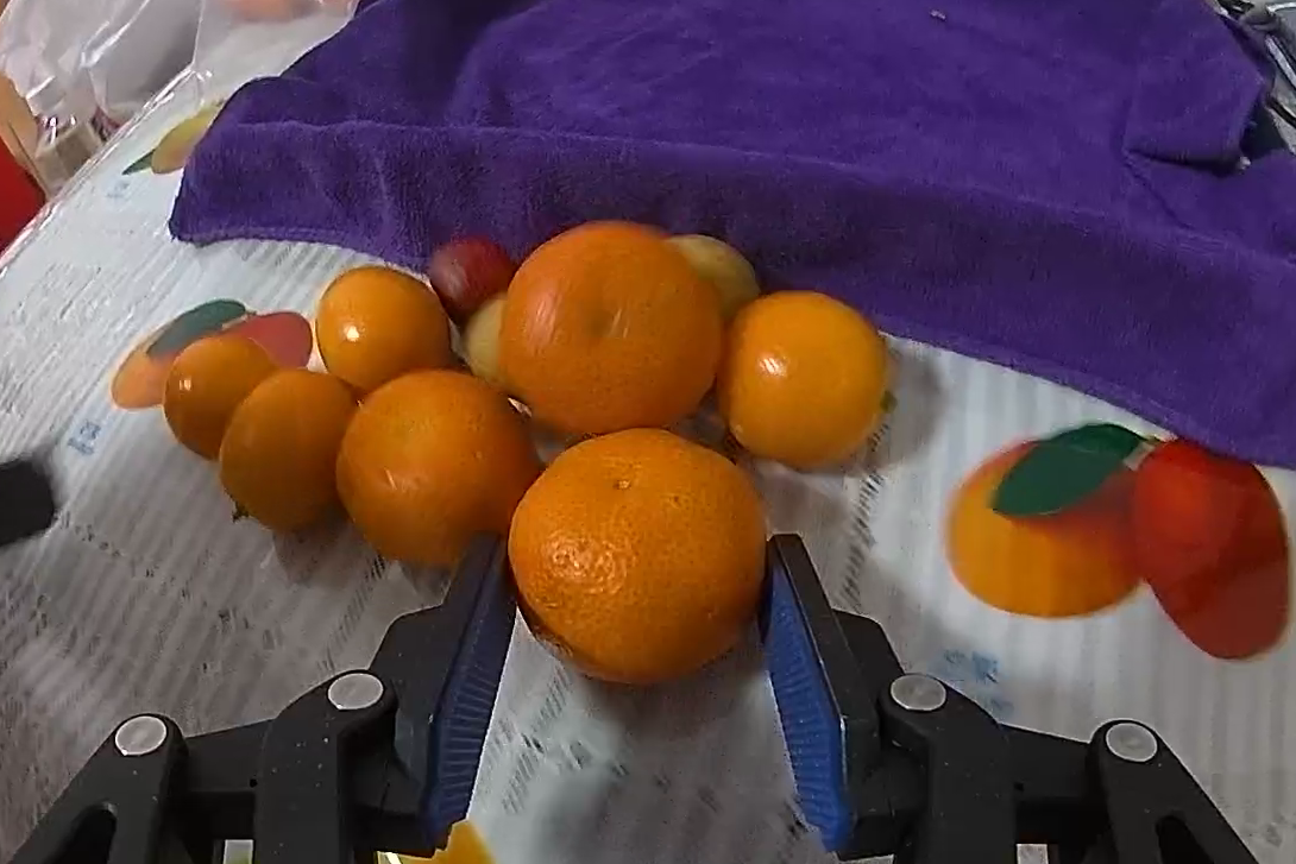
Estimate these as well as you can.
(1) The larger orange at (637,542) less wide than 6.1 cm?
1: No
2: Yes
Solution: 2
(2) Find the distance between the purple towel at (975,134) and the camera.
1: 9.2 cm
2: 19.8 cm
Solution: 2
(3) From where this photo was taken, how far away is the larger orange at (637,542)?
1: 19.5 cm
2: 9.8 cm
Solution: 2
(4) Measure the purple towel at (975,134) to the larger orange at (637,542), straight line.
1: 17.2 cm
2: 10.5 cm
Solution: 1
